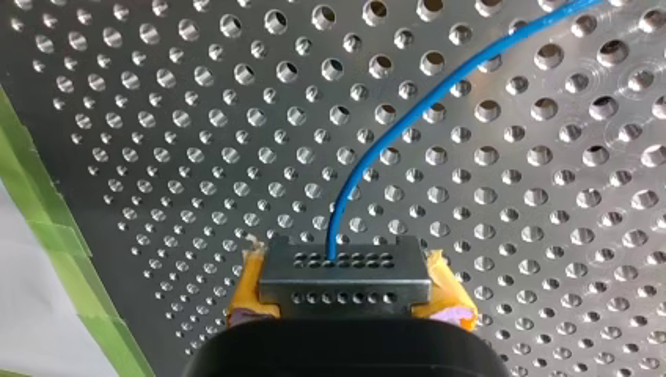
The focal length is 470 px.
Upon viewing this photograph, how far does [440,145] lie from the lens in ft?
0.653

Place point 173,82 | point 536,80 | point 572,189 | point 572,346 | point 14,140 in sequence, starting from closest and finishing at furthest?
point 536,80 < point 572,189 < point 173,82 < point 572,346 < point 14,140

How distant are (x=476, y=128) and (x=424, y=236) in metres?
0.063

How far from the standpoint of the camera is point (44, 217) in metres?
0.309

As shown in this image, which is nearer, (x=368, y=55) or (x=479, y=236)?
(x=368, y=55)

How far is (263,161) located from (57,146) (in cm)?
12.6

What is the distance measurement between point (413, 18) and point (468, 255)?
0.115 m

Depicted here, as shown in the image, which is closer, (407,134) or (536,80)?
(536,80)

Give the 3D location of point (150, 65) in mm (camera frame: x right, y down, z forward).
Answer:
(-84, -62, 216)

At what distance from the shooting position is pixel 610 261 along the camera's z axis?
0.210m

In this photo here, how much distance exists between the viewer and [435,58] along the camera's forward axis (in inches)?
7.15

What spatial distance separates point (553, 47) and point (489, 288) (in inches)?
4.75

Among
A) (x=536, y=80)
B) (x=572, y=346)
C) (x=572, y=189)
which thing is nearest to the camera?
(x=536, y=80)

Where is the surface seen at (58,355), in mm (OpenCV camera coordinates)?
(-252, 141, 433)

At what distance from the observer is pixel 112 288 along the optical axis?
1.104 ft

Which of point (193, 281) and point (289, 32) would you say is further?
point (193, 281)

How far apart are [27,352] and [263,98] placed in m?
0.406

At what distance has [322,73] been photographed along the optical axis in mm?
195

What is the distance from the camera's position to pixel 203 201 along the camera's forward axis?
25.8 centimetres

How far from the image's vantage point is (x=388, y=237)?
23.7 cm

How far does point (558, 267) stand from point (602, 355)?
0.220 feet

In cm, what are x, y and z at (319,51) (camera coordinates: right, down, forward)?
(-0.6, -6.0, 18.9)

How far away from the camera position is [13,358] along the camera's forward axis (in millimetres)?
478
